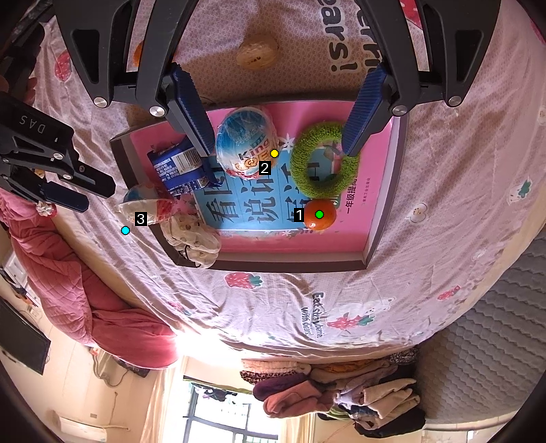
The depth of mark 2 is 166 mm.
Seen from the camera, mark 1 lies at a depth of 221 mm.
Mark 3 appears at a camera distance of 320 mm.
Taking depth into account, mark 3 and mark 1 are 345 mm apart.
